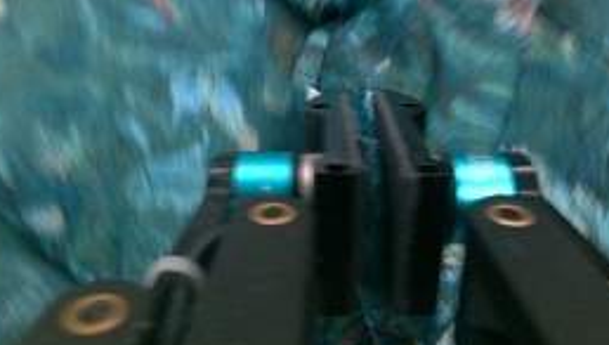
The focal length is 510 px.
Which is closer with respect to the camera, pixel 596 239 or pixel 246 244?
pixel 246 244

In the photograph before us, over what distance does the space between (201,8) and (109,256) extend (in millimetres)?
92

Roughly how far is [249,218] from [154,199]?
5.6 cm

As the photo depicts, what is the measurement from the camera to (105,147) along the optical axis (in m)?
0.127

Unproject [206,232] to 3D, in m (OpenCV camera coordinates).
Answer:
(-0.015, 0.009, 0.079)

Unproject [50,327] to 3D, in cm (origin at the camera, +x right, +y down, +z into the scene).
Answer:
(-2.7, 1.6, 5.7)

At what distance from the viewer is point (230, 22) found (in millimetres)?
167

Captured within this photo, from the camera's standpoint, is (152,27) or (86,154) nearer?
(86,154)

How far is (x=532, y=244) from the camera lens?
67 mm

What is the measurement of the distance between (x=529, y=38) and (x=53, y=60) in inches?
6.72

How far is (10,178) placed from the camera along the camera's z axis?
0.367 ft

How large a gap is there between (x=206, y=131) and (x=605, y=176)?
134 millimetres

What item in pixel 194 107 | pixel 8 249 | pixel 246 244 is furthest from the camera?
pixel 194 107

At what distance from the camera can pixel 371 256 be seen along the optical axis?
3.72 inches

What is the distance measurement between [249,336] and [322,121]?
0.055 metres

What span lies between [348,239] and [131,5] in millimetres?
120

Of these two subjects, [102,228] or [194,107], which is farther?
[194,107]

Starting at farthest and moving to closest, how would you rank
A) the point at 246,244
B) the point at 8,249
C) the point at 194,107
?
the point at 194,107 → the point at 8,249 → the point at 246,244

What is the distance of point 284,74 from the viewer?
0.530 ft

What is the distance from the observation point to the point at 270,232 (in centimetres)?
7.1

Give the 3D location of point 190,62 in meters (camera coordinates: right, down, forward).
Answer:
(-0.035, -0.033, 0.154)

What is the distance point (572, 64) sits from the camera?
19.8 centimetres

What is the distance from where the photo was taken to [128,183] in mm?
123
